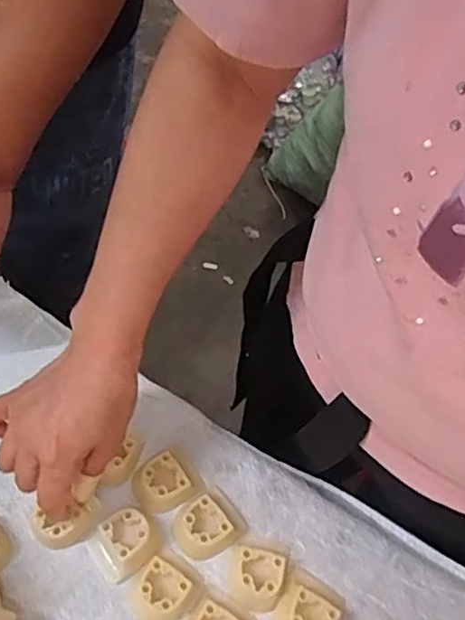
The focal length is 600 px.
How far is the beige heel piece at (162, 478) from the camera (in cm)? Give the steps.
Edge pixels: (136, 500), (190, 466)
True size ≈ 4.6 cm
Size in pixels = √((190 - 136)² + (500 - 466)²) = 64 px
Depth = focal length · true size / size in pixels = 600 · 4.6 / 64 = 43.1 cm
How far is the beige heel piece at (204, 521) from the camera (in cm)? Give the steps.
Edge pixels: (178, 547), (233, 508)
True size ≈ 4.7 cm
Size in pixels = √((233 - 178)² + (547 - 508)²) = 67 px
Depth = focal length · true size / size in pixels = 600 · 4.7 / 67 = 42.1 cm
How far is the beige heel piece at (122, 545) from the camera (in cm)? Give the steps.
Edge pixels: (99, 563), (152, 521)
True size ≈ 4.6 cm
Size in pixels = √((152 - 99)² + (563 - 521)²) = 68 px
Depth = focal length · true size / size in pixels = 600 · 4.6 / 68 = 40.6 cm
